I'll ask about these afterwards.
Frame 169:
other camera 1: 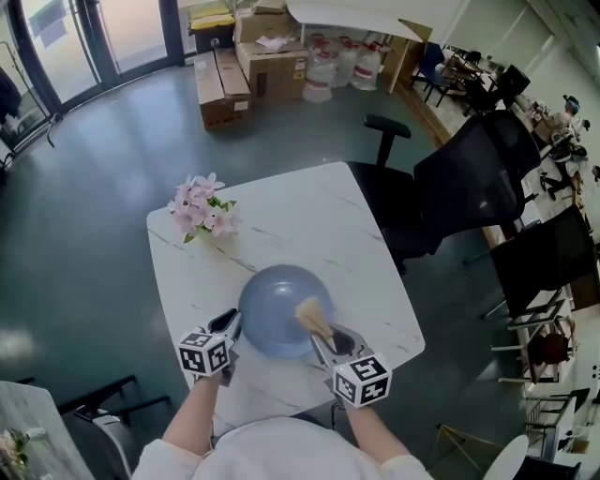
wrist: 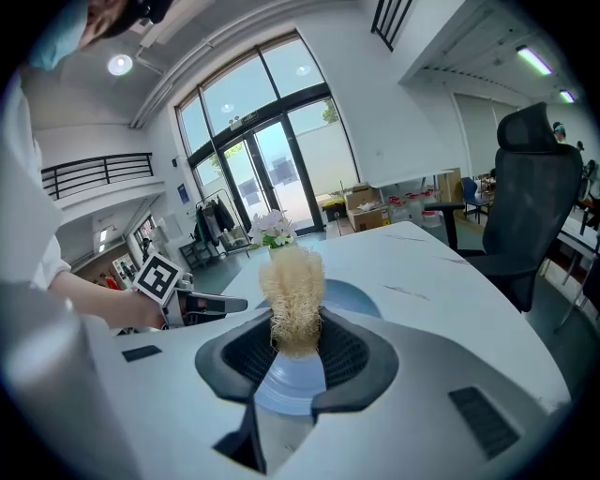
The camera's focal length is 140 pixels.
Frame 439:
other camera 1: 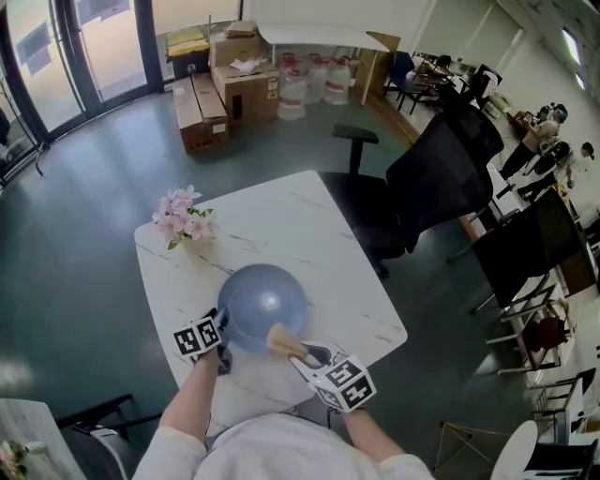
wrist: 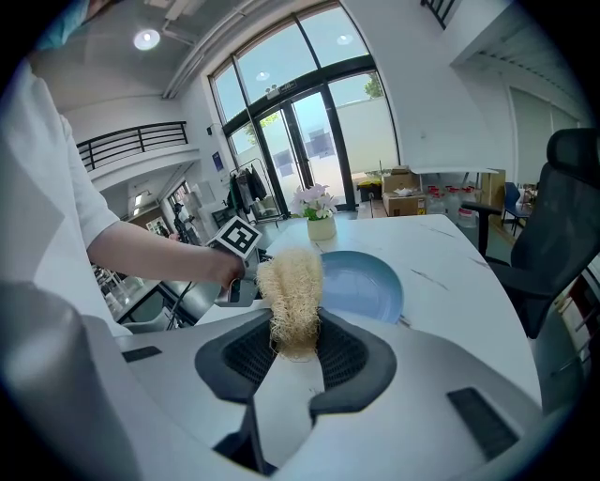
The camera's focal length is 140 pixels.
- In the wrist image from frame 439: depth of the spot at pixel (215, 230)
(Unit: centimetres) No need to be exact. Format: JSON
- {"estimate_cm": 371}
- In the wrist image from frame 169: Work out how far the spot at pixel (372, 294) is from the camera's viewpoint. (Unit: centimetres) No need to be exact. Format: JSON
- {"estimate_cm": 26}
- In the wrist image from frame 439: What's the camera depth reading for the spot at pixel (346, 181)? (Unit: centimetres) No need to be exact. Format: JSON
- {"estimate_cm": 247}
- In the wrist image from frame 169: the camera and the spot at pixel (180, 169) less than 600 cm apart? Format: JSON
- {"estimate": true}
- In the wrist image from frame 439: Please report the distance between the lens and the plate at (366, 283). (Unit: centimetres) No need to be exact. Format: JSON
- {"estimate_cm": 29}
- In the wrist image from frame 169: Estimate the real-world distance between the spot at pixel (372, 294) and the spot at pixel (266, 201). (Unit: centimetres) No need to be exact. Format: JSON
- {"estimate_cm": 289}
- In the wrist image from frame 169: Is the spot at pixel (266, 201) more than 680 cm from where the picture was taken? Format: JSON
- {"estimate": false}
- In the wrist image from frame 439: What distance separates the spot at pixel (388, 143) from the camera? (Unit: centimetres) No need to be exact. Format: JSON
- {"estimate_cm": 187}
